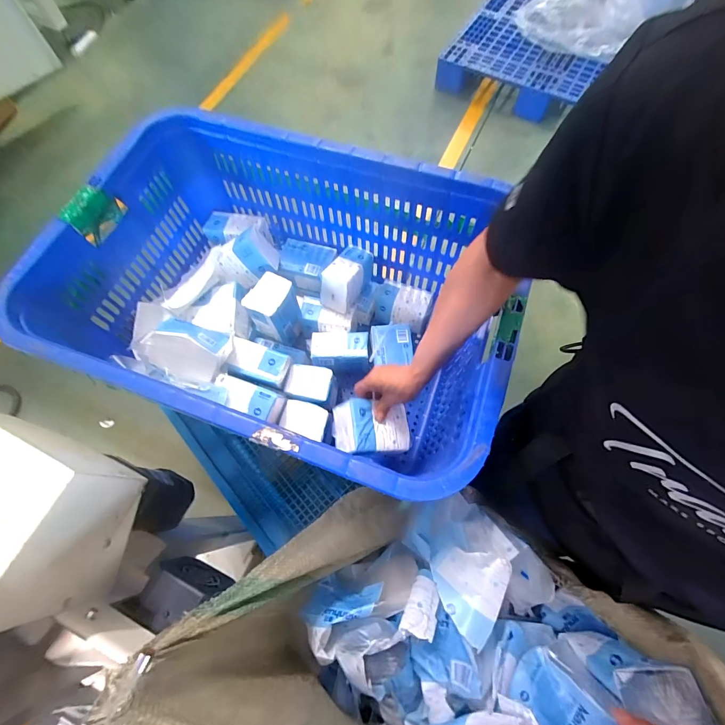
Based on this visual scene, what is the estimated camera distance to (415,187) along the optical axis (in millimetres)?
606

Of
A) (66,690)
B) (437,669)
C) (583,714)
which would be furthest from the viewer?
(437,669)

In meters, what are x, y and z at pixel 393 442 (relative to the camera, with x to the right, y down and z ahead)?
(0.055, 0.138, 0.608)

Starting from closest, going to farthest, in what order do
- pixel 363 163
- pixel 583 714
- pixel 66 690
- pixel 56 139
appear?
pixel 66 690, pixel 583 714, pixel 363 163, pixel 56 139

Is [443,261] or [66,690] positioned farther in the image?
[443,261]

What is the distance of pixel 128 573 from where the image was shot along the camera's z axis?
509mm

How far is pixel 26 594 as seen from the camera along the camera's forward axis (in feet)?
1.13

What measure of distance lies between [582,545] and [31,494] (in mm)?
542

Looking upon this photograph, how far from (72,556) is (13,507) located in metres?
0.09

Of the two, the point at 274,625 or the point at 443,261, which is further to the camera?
the point at 443,261

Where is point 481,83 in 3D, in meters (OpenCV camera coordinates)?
(0.621, -1.450, 1.893)

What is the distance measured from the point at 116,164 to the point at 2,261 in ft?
6.08

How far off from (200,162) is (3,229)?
1.78 meters

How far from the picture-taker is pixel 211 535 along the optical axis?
71.9 cm

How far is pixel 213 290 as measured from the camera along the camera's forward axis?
75.4 cm

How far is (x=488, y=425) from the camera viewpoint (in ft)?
1.36

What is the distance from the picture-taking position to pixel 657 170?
0.17m

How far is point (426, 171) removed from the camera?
574 millimetres

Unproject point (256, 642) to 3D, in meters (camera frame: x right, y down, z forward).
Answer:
(-0.129, 0.343, 0.430)

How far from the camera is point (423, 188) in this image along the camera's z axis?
0.60m

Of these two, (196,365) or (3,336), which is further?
(196,365)

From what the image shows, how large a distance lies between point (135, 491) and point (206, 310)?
1.290 ft

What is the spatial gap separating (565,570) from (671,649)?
0.12 metres
